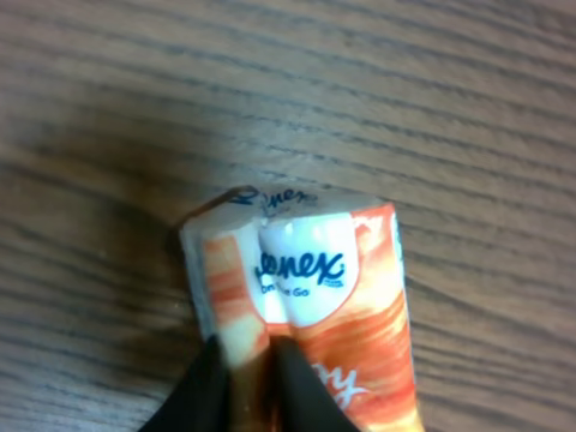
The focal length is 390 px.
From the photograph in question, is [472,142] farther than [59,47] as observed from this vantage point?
Yes

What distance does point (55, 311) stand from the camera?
3.71 inches

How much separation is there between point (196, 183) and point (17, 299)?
53mm

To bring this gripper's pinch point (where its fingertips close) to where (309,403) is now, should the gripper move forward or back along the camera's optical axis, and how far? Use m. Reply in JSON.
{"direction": "back", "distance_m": 0.032}

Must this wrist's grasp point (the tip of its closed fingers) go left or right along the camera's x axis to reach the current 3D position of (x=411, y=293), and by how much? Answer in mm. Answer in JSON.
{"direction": "right", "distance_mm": 45}

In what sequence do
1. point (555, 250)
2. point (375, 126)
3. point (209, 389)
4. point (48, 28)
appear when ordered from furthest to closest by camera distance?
point (555, 250) → point (375, 126) → point (48, 28) → point (209, 389)

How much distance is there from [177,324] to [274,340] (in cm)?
3.0

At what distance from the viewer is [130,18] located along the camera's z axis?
0.308 ft

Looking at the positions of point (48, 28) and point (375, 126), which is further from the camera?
point (375, 126)

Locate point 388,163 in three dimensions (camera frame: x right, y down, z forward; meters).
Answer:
(0.029, -0.015, 0.116)

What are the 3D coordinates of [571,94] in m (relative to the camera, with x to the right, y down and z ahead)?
(0.091, -0.039, 0.131)

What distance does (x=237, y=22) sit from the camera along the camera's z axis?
10.1cm

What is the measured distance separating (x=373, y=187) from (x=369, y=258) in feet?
0.110

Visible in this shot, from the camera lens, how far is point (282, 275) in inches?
3.30

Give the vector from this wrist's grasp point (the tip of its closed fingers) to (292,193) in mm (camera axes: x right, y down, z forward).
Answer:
(9, -40, 9)

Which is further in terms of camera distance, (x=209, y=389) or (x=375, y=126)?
(x=375, y=126)

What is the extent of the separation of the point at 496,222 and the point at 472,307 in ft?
0.092

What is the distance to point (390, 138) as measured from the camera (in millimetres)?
115

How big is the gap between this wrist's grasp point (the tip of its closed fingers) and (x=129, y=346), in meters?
0.035

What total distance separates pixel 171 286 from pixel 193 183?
0.092 ft

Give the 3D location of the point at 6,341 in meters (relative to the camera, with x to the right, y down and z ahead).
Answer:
(-0.070, 0.031, 0.091)

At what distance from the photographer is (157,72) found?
0.096m

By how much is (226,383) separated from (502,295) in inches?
3.76

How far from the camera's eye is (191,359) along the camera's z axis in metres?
0.104

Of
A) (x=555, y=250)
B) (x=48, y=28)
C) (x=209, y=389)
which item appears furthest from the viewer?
(x=555, y=250)

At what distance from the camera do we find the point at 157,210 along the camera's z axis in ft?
0.325

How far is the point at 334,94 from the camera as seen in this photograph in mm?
110
